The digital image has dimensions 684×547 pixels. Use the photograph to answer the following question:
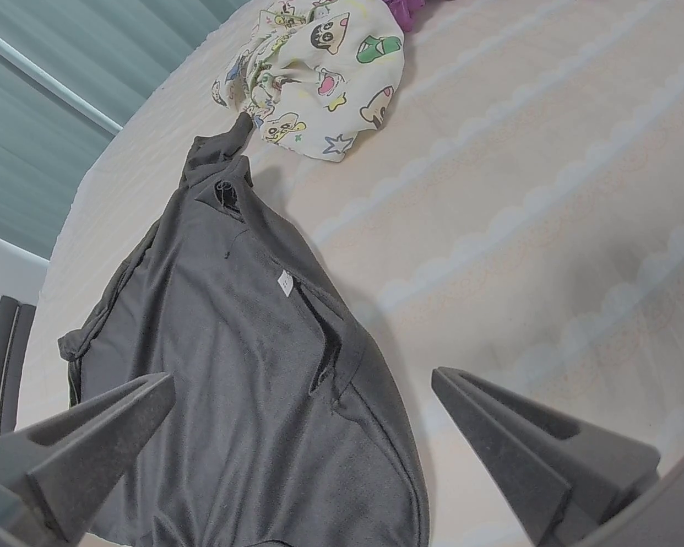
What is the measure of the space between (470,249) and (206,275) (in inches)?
9.69

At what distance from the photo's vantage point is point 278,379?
0.201m

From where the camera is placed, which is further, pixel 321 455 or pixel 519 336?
pixel 321 455

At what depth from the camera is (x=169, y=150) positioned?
0.482 meters

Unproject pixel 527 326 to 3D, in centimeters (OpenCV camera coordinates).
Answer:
(10.4, 3.1, 14.9)

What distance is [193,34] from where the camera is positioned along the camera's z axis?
993 millimetres

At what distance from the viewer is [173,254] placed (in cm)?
32.0

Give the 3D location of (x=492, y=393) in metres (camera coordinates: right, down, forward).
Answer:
(0.046, 0.036, 0.081)

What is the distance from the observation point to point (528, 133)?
0.582 ft

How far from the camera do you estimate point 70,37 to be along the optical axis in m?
0.692

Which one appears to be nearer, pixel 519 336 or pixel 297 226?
pixel 519 336

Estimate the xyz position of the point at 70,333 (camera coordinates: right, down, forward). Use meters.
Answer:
(-0.477, 0.127, 0.372)

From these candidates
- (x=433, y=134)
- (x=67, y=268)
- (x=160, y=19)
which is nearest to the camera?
(x=433, y=134)

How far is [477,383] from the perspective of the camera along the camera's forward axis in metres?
0.087

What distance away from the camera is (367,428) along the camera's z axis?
14.5 centimetres

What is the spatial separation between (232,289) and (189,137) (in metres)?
0.382

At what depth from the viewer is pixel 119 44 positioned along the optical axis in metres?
0.859

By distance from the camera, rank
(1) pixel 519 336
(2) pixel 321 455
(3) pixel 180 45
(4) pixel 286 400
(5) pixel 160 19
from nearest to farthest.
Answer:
(1) pixel 519 336 → (2) pixel 321 455 → (4) pixel 286 400 → (5) pixel 160 19 → (3) pixel 180 45

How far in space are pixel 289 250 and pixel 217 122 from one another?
0.349 meters

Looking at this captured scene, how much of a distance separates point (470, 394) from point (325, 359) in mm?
121

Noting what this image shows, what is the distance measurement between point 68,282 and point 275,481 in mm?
819

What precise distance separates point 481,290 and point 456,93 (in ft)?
0.567

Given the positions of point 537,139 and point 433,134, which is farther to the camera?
point 433,134
